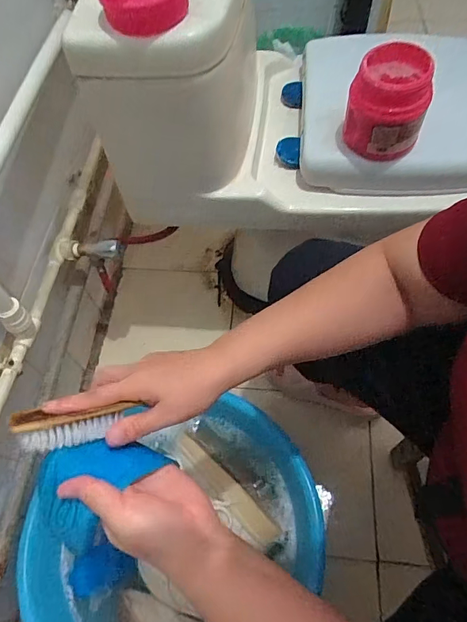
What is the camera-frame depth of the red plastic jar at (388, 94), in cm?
55.6
